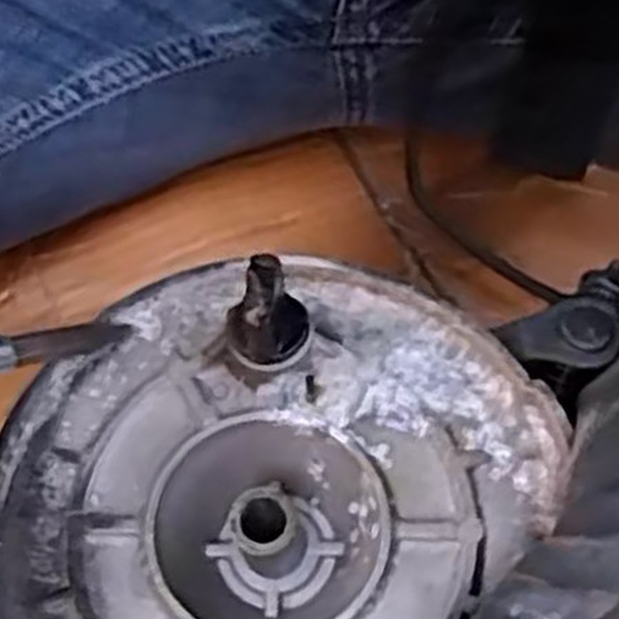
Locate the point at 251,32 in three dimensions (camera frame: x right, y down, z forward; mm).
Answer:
(-19, -86, 324)

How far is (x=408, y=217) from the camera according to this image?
1.385 feet

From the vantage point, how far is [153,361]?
23.6cm

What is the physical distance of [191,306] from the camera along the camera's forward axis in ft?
0.796

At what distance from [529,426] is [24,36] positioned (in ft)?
0.639

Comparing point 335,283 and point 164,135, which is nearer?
point 335,283

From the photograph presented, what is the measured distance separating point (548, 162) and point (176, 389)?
0.167 metres

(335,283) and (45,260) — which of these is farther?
(45,260)

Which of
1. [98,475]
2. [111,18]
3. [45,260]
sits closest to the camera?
[98,475]

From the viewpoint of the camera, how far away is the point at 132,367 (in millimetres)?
236

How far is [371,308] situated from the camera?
23.8 centimetres

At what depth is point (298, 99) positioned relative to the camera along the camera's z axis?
0.358m

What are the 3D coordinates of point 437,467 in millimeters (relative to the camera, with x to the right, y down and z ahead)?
(28, 34, 219)

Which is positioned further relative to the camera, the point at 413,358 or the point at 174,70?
the point at 174,70

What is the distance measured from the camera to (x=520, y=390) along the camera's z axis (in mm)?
225

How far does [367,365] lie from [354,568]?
46mm

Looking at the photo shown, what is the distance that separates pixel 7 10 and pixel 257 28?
77 mm

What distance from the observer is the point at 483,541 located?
0.690 ft

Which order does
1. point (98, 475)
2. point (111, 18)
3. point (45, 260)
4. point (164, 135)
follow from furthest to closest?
point (45, 260) → point (164, 135) → point (111, 18) → point (98, 475)

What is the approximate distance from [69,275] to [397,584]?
0.224 m

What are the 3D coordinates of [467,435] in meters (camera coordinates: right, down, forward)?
(0.034, 0.028, 0.222)

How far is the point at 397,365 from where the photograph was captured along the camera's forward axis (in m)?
0.231

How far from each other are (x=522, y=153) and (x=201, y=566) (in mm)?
183
